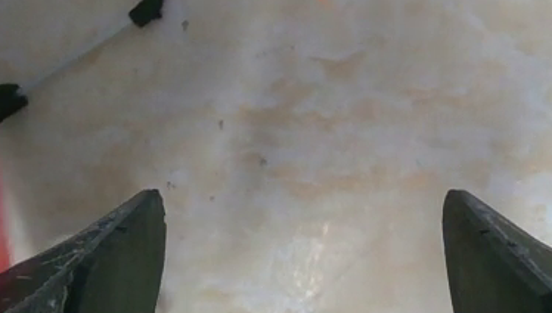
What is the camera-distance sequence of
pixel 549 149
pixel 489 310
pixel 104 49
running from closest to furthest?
pixel 489 310, pixel 549 149, pixel 104 49

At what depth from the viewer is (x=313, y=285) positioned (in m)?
0.31

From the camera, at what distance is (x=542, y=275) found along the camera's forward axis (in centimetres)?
9.3

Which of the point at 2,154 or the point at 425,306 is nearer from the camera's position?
the point at 425,306

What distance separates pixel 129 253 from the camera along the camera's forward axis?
4.68 inches

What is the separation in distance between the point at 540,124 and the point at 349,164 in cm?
8.9

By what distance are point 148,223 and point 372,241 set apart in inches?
7.26

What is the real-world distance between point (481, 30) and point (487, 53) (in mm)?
11

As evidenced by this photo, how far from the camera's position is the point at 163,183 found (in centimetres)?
33.5

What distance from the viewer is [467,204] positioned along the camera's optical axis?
13.2cm

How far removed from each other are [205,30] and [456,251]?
0.735 feet

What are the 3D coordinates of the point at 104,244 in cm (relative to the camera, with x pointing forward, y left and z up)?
(10.8, 2.8, -1.4)

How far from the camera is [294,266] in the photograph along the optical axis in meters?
0.31

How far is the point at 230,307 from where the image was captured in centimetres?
32.1

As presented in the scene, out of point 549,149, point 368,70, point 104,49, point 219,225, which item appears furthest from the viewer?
point 104,49

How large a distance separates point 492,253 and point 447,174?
0.19 metres

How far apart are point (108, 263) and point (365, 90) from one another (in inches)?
8.36

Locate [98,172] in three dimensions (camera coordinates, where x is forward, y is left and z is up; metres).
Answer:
(0.348, 0.094, -0.008)

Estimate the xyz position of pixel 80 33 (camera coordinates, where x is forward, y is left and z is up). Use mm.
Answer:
(355, 107, 68)

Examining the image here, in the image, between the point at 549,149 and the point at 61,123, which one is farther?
the point at 61,123

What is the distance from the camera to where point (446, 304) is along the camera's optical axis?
11.33 inches

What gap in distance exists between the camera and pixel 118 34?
347 mm

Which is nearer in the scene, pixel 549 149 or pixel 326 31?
pixel 549 149
